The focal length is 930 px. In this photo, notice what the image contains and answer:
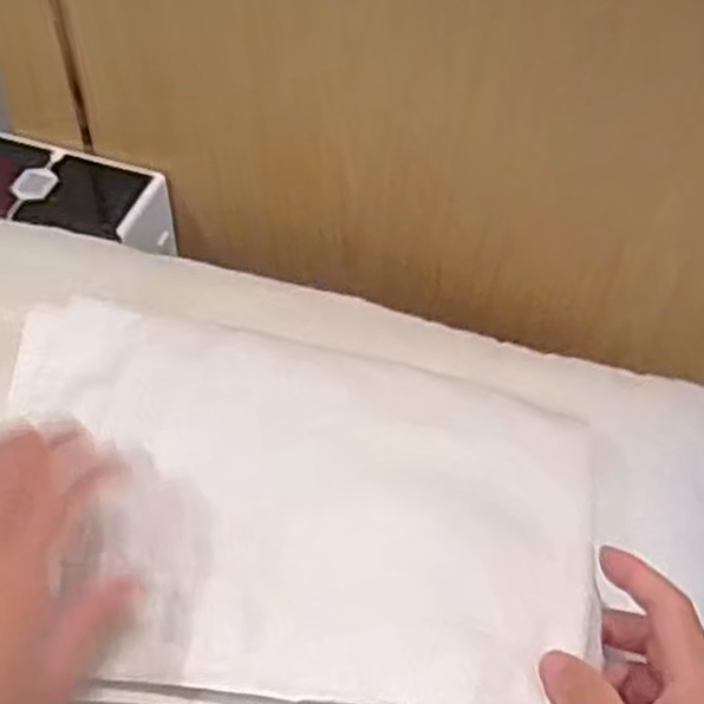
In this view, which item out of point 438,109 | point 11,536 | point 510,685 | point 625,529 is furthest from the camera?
point 438,109

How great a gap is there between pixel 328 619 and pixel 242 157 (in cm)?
37.8

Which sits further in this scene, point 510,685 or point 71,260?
point 71,260

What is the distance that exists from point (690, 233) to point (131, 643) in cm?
42.1

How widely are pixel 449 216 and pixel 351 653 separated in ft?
1.151

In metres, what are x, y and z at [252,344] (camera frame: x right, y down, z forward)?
(-0.047, -0.003, 0.442)

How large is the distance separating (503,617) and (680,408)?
0.225 metres

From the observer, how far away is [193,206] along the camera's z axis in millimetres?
686

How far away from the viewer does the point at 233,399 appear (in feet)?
1.357

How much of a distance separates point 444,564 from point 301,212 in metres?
0.347

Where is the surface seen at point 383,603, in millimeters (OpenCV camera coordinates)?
(13, 100, 362)

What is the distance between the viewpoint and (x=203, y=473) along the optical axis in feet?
1.276

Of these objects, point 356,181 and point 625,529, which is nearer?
point 625,529

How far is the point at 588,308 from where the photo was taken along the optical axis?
646mm

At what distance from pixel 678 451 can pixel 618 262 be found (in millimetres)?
156

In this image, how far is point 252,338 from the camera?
1.461 feet

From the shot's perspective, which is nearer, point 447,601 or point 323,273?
point 447,601

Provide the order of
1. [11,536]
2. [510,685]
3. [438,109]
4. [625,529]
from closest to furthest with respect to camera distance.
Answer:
[11,536]
[510,685]
[625,529]
[438,109]

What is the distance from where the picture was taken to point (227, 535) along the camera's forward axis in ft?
1.229

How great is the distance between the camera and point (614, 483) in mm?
455

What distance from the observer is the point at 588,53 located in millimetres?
528

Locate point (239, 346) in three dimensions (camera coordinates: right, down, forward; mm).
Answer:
(-53, -2, 440)

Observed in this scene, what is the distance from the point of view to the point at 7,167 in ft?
2.200
